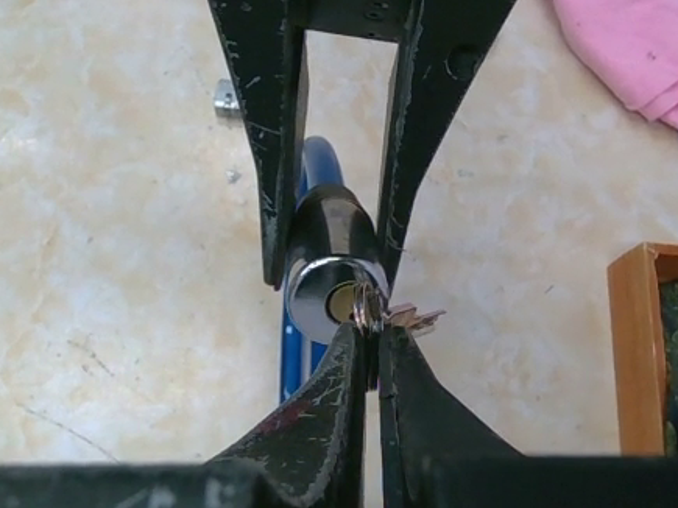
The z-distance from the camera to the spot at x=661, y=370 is 13.6in.
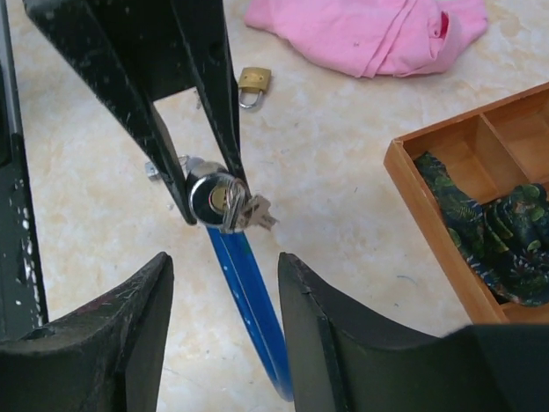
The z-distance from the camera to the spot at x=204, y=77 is 6.5in.
